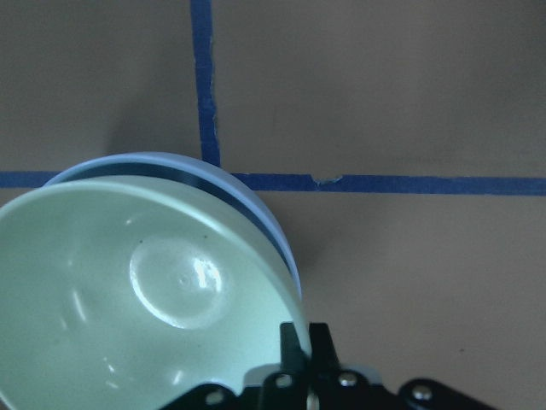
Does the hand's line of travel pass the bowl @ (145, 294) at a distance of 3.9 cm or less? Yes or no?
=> no
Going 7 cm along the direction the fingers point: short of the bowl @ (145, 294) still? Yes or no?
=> no
